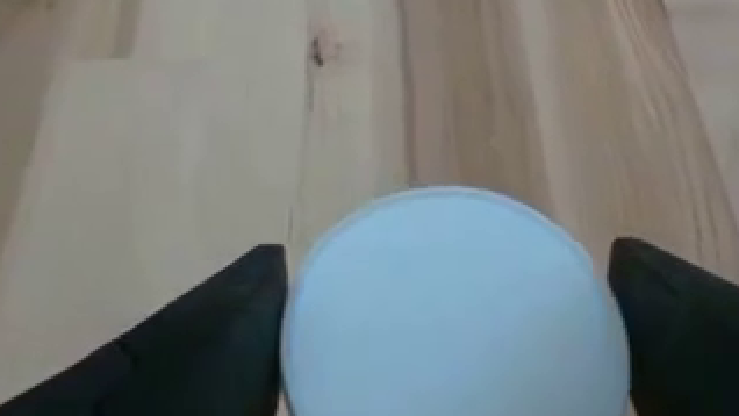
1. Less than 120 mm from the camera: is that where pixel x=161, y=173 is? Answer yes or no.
no
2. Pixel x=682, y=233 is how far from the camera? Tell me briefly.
178 mm.
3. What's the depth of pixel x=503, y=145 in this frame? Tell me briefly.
About 192 mm from the camera.
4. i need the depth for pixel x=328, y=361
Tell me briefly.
About 96 mm.
